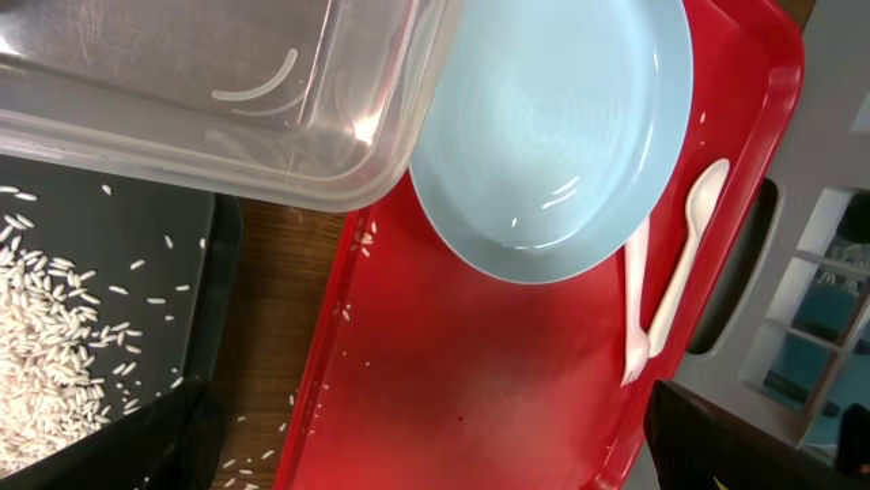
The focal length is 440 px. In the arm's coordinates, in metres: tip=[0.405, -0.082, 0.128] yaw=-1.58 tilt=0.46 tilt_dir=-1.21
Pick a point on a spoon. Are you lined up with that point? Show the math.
Spoon: pixel (680, 266)
Spot straight below the gripper: (316, 238)
Offset right in the picture: about 0.261 m
Offset up in the picture: about -0.049 m
Picture right, in the arm's axes = (cos(yaw), sin(yaw)) = (cos(-1.58), sin(-1.58)) = (-0.009, -1.000)
Picture up, in the arm's axes = (-sin(yaw), cos(yaw)) = (1.000, -0.009)
Move = offset right * picture right + offset up * picture up = 0.261 * (-0.009, -1.000) + (-0.049) * (1.000, -0.009) = (-0.051, -0.261) m
Goal = tip + move = (0.405, -0.082) + (-0.051, -0.261) = (0.354, -0.343) m
Distance to move = sqrt((-0.051)^2 + (-0.261)^2) = 0.266 m
Lined up (within 0.02 m)? 0.266 >= 0.02, so no
